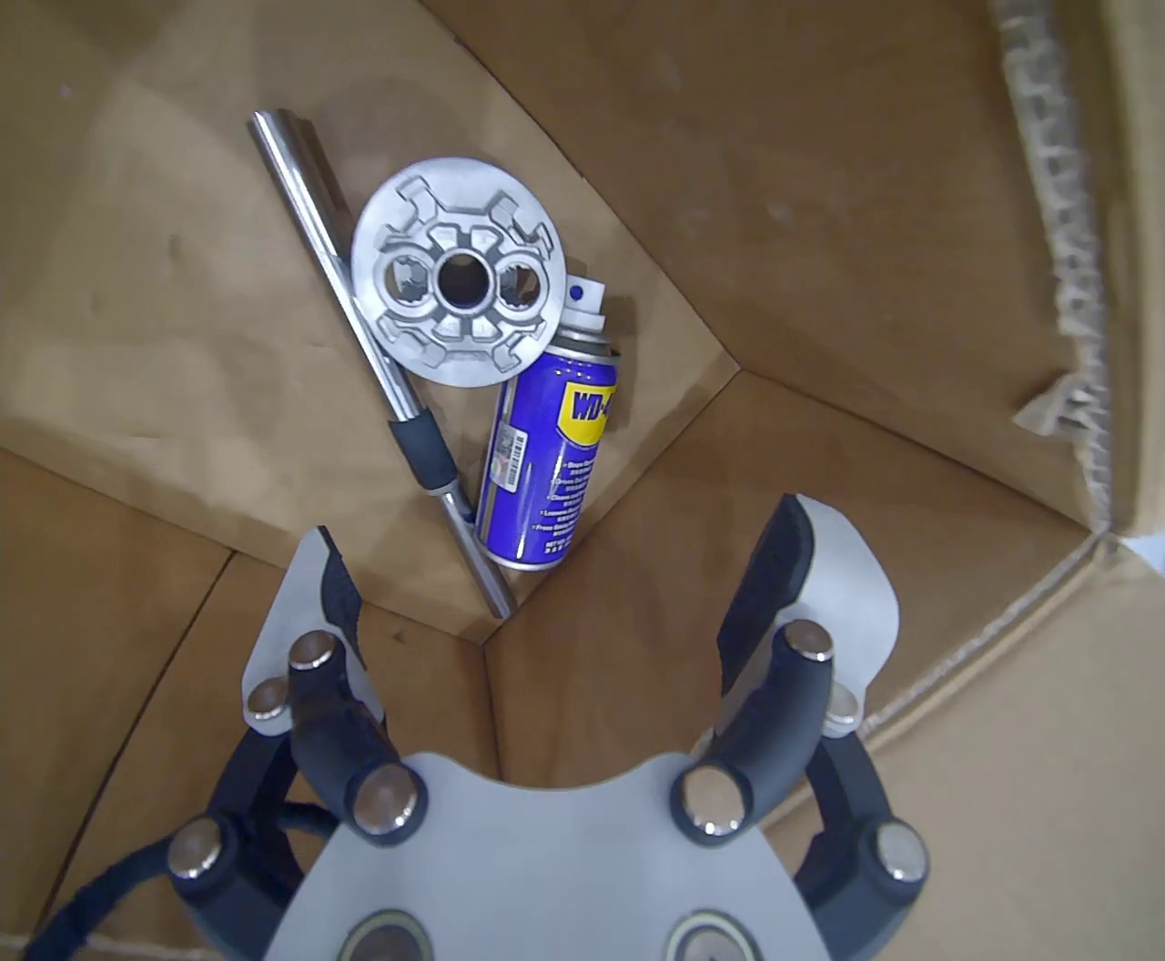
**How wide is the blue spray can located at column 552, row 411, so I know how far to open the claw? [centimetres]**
4.2 cm

